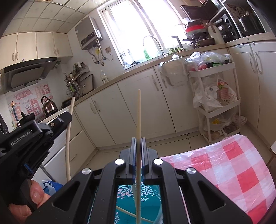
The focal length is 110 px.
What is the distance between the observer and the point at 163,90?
87.9 cm

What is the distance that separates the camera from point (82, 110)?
119.4 centimetres

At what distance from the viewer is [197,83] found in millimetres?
650

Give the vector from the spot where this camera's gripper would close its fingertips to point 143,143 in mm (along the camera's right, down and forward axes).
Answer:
(3, -7, -21)

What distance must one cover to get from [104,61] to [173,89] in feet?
3.818

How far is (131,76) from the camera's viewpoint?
2.957ft

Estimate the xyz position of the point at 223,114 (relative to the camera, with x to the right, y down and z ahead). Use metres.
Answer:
(0.689, -0.005, 0.664)

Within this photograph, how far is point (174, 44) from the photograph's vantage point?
114.0 cm

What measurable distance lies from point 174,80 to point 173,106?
26.7 centimetres

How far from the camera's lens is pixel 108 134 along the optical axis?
125.2 centimetres

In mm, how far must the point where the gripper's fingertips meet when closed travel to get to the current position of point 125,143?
1176

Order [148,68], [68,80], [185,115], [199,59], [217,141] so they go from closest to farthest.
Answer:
[199,59]
[217,141]
[148,68]
[185,115]
[68,80]

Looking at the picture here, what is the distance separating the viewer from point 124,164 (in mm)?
77

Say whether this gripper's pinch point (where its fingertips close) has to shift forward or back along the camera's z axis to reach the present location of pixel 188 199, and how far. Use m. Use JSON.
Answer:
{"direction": "back", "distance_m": 0.080}

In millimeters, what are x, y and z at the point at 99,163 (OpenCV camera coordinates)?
(-473, 594, 1140)

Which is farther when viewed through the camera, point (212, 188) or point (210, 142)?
point (210, 142)

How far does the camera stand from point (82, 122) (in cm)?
128.2

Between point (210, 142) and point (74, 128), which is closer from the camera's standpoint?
point (210, 142)

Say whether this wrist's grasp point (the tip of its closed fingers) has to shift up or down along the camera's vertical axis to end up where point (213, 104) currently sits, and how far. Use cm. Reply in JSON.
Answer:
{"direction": "up", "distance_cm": 10.7}

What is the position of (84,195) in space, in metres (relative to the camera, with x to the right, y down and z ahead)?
(-0.034, 0.051, 0.046)

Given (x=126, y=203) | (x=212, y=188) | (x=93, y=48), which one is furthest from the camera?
(x=93, y=48)

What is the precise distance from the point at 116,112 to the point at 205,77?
87.2 cm

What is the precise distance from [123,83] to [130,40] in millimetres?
878

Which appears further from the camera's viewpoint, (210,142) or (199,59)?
(210,142)

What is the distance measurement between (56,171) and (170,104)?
4.454ft

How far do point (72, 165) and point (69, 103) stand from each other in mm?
911

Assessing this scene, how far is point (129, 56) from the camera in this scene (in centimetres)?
138.2
